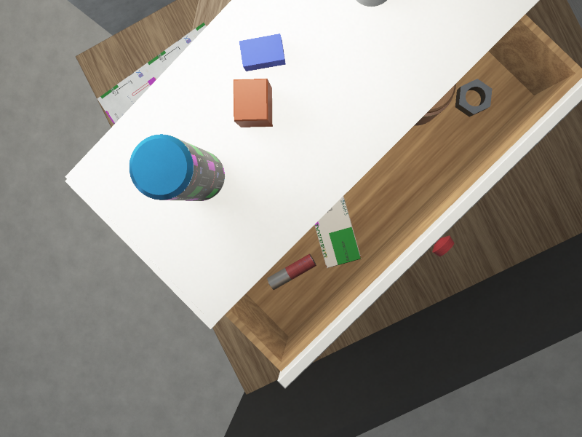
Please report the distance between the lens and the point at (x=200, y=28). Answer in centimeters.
roughly 114.5 centimetres
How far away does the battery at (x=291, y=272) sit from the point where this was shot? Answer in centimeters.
roughly 66.8 centimetres
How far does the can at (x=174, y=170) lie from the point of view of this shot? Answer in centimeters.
roughly 40.9 centimetres
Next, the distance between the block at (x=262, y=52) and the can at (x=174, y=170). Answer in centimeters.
roughly 17.8 centimetres
